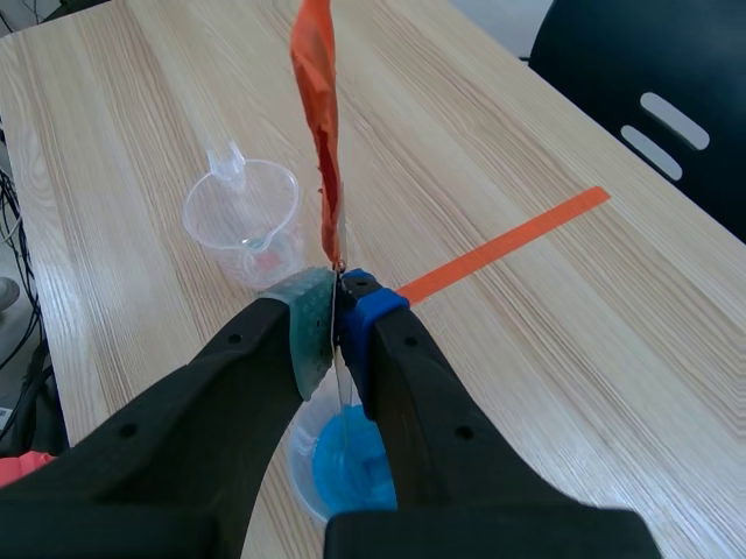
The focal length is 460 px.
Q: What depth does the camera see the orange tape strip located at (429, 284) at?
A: Its depth is about 0.418 m.
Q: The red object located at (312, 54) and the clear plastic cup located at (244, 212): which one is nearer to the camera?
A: That's the red object.
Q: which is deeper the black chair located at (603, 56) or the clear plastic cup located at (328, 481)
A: The more distant is the black chair.
